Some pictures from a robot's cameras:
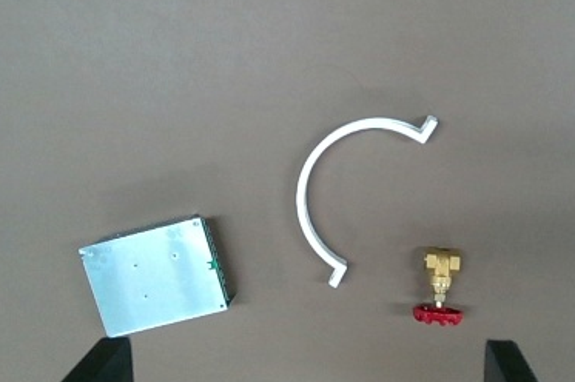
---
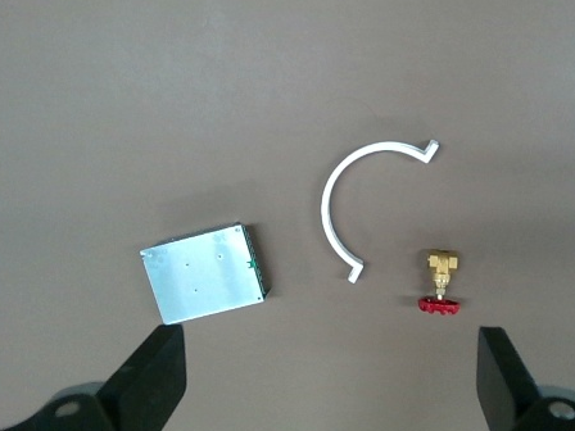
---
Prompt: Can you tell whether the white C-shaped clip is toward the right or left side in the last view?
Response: Right

